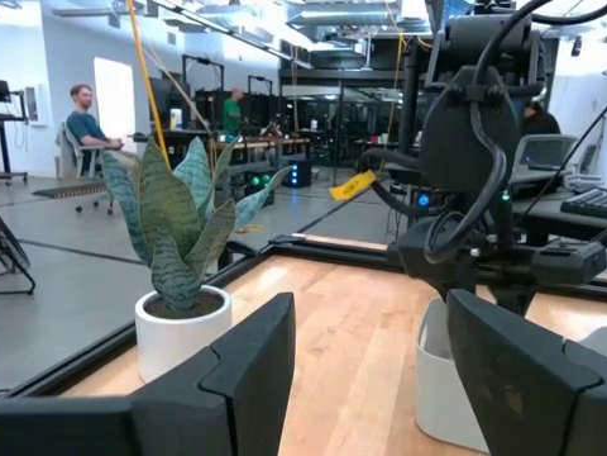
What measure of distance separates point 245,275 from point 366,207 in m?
3.587

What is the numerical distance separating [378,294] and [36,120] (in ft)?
18.377

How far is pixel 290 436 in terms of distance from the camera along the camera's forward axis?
13.70 inches

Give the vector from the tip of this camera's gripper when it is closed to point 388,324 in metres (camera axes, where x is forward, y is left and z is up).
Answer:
(0.447, -0.100, -0.113)

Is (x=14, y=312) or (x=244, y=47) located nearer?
(x=14, y=312)

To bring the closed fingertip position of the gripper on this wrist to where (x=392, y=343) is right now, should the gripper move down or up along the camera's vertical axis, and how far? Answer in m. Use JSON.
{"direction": "down", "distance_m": 0.125}

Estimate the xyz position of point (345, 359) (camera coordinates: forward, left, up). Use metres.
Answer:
(0.468, -0.049, -0.151)

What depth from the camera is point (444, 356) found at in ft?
1.469

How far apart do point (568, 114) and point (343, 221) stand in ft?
8.954

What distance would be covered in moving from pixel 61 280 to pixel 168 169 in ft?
8.966

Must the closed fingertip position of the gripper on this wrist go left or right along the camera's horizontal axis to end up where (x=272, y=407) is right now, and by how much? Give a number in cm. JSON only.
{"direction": "left", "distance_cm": 2.4}

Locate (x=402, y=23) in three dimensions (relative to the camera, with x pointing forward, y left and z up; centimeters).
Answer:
(471.5, -116.3, 238.5)

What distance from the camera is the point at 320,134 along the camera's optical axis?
5.091 metres

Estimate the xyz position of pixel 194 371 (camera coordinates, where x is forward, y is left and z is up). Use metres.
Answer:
(0.066, 0.017, -0.023)

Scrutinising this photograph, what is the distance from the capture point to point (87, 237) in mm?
3476

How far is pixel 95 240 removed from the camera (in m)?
3.403

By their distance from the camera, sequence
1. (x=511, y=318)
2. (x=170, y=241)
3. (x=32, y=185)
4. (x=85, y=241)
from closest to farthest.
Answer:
(x=511, y=318), (x=170, y=241), (x=85, y=241), (x=32, y=185)

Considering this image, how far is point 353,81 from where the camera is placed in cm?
486.9

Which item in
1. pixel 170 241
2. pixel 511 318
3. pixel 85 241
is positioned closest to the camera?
pixel 511 318

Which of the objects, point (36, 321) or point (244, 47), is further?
point (244, 47)

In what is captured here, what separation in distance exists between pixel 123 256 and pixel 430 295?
112.57 inches

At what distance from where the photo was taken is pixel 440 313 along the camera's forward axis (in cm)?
44.5

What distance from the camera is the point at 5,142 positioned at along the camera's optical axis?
471.1 centimetres

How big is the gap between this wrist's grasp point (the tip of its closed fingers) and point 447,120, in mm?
184

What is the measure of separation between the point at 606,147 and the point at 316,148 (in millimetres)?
3147

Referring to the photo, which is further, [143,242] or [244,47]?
[244,47]

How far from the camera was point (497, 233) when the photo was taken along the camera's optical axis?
0.314m
